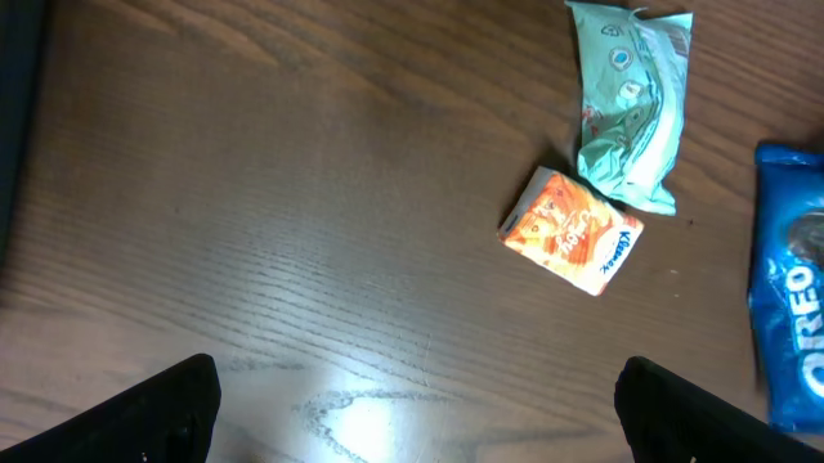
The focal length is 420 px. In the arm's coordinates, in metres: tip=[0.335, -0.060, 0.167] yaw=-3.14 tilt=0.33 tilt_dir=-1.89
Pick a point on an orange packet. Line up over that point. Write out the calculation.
Orange packet: at (564, 229)
Where the gripper would land: (384, 246)
Gap right in the picture ~ 0.105 m
Gap up in the picture ~ 0.015 m
Picture right, in the arm's axes = (cos(yaw), sin(yaw)) = (cos(-3.14), sin(-3.14)) = (-1.000, -0.002)
Picture up, in the arm's axes = (-sin(yaw), cos(yaw)) = (0.002, -1.000)
Move = gap right * picture right + gap up * picture up = 0.105 * (-1.000, -0.002) + 0.015 * (0.002, -1.000) = (-0.105, -0.015) m
Goal = tip + move = (0.335, -0.060) + (-0.105, -0.015) = (0.230, -0.075) m
Length of the move = sqrt((-0.105)**2 + (-0.015)**2) = 0.106 m
Lined up already (within 0.02 m)? 0.106 >= 0.02, so no
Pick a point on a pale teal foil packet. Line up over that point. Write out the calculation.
Pale teal foil packet: at (634, 49)
Where the gripper would land: (384, 246)
Gap right in the picture ~ 0.135 m
Gap up in the picture ~ 0.116 m
Picture right, in the arm's axes = (cos(yaw), sin(yaw)) = (cos(-3.14), sin(-3.14)) = (-1.000, -0.002)
Picture up, in the arm's axes = (-sin(yaw), cos(yaw)) = (0.002, -1.000)
Move = gap right * picture right + gap up * picture up = 0.135 * (-1.000, -0.002) + 0.116 * (0.002, -1.000) = (-0.135, -0.116) m
Goal = tip + move = (0.335, -0.060) + (-0.135, -0.116) = (0.200, -0.176) m
Length of the move = sqrt((-0.135)**2 + (-0.116)**2) = 0.178 m
Lined up already (within 0.02 m)? 0.178 >= 0.02, so no
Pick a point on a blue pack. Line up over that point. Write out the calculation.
Blue pack: at (788, 256)
Where the gripper would land: (384, 246)
Gap right in the picture ~ 0.270 m
Gap up in the picture ~ -0.006 m
Picture right, in the arm's axes = (cos(yaw), sin(yaw)) = (cos(-3.14), sin(-3.14)) = (-1.000, -0.002)
Picture up, in the arm's axes = (-sin(yaw), cos(yaw)) = (0.002, -1.000)
Move = gap right * picture right + gap up * picture up = 0.270 * (-1.000, -0.002) + (-0.006) * (0.002, -1.000) = (-0.270, 0.005) m
Goal = tip + move = (0.335, -0.060) + (-0.270, 0.005) = (0.065, -0.055) m
Length of the move = sqrt((-0.270)**2 + 0.005**2) = 0.270 m
Lined up already (within 0.02 m)? 0.270 >= 0.02, so no
